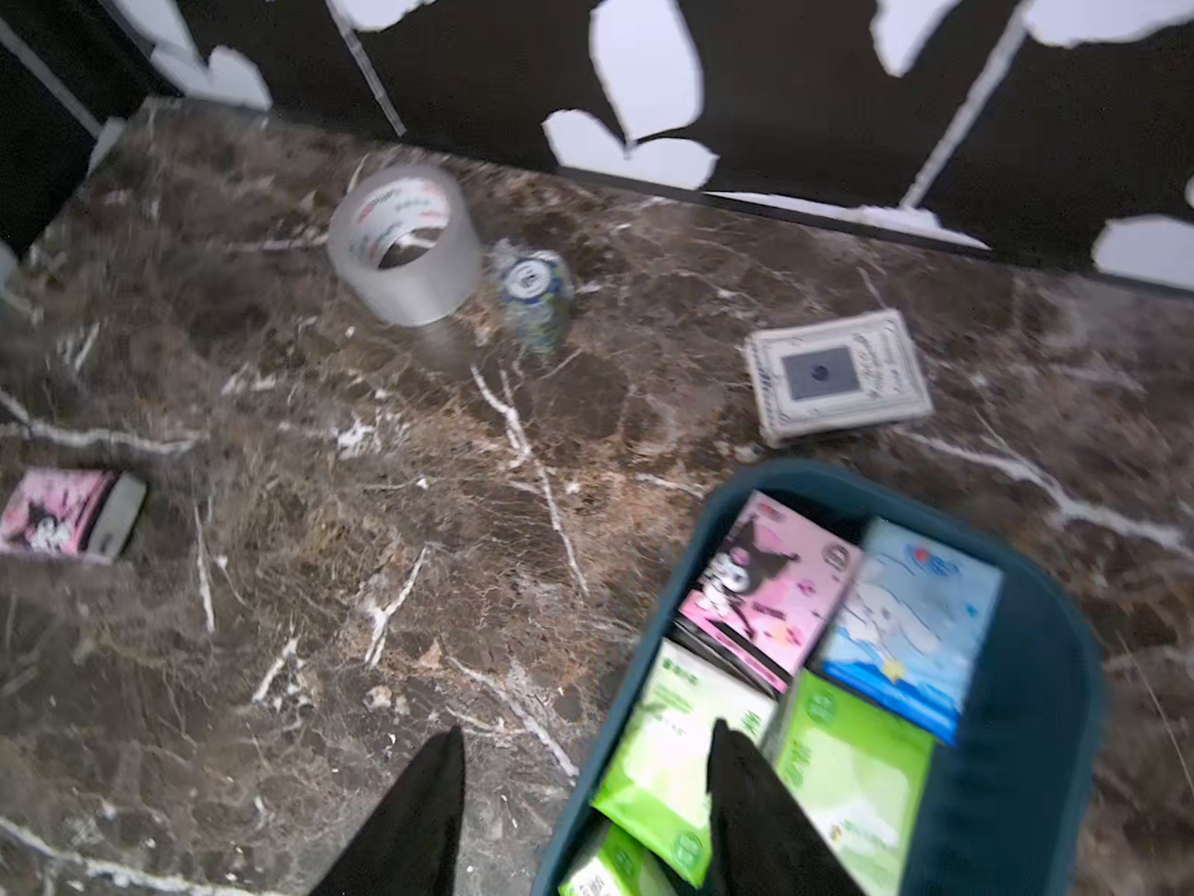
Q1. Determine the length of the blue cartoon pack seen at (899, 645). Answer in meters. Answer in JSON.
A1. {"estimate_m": 0.072}

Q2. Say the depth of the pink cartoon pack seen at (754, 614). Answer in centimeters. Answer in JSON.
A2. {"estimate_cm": 22.5}

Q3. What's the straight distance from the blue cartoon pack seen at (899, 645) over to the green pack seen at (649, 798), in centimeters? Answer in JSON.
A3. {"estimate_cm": 12.1}

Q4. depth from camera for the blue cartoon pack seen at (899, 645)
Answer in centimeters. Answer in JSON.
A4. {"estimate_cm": 21.3}

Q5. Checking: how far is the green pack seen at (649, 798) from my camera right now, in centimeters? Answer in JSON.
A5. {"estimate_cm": 20.8}

